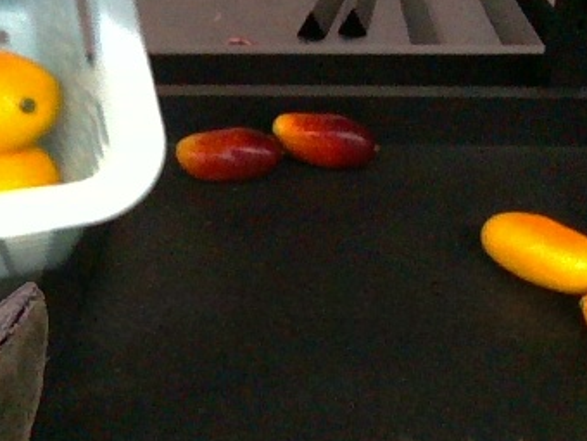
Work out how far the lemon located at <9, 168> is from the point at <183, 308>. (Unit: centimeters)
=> 27.5
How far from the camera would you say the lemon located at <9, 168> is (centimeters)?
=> 40.8
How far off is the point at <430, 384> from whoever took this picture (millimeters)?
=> 588
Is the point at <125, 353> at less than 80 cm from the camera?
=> yes
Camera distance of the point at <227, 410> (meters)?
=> 0.568
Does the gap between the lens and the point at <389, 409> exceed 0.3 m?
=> yes
